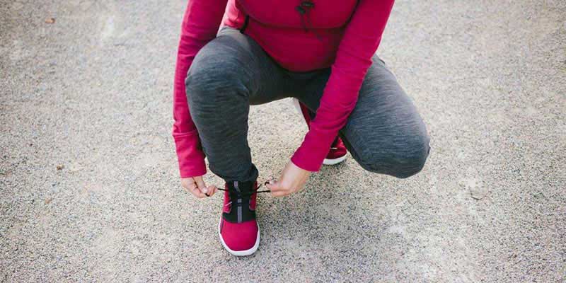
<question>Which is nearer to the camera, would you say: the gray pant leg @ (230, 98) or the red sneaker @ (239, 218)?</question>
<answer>gray pant leg</answer>
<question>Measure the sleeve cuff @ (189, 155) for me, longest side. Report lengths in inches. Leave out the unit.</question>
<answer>3.9</answer>
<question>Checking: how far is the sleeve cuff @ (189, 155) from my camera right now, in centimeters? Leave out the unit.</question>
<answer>129.1</answer>
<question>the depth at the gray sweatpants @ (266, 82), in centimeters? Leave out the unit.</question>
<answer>128.9</answer>
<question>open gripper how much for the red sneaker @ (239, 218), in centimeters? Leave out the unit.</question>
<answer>8.4</answer>
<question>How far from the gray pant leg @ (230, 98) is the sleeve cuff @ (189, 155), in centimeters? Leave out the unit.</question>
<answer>18.6</answer>
